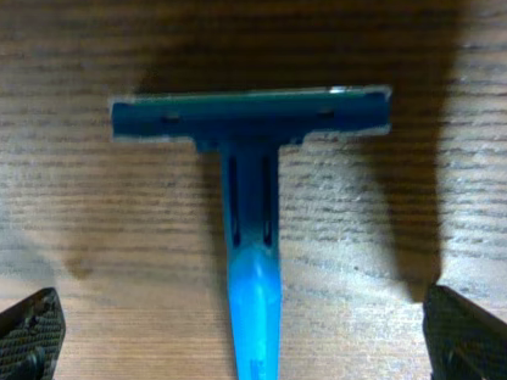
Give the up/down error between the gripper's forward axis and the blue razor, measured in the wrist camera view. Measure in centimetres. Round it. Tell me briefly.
The blue razor is 5 centimetres up.
